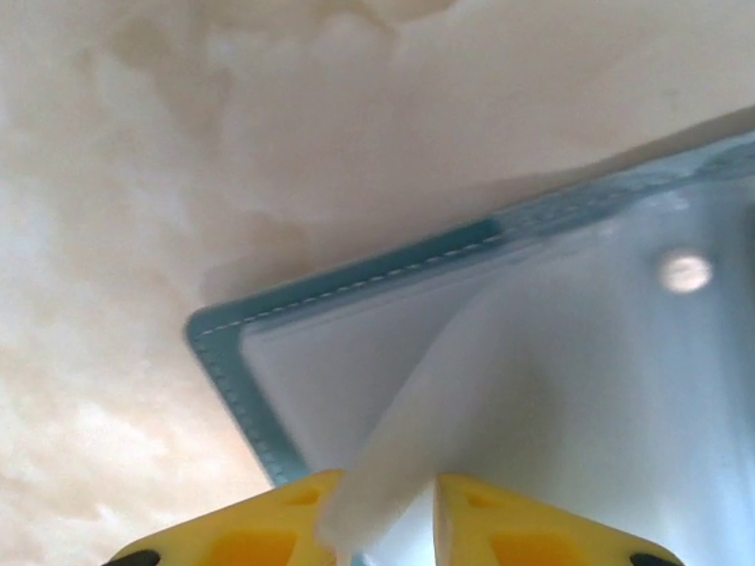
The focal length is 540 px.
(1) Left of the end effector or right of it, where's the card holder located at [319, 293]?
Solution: left
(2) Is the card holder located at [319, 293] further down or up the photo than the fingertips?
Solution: up
